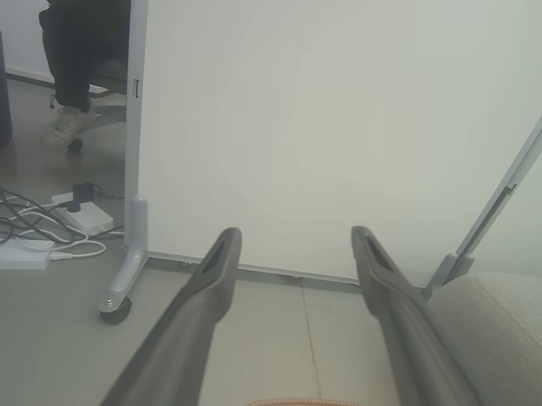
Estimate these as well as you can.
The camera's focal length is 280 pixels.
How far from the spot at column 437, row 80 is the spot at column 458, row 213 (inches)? The spot at column 437, row 80 lies at a distance from the spot at column 458, row 213 of about 16.0 inches.
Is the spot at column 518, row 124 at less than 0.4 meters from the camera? No.
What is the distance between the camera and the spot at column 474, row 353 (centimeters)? The distance between the lens and the spot at column 474, row 353 is 46.3 centimeters.
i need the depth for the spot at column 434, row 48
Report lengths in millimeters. The spot at column 434, row 48 is at a depth of 568 millimeters.
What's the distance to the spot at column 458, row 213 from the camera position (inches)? In camera coordinates, the spot at column 458, row 213 has a depth of 30.6 inches.
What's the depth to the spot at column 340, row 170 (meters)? The z-distance from the camera to the spot at column 340, row 170 is 0.693 meters.
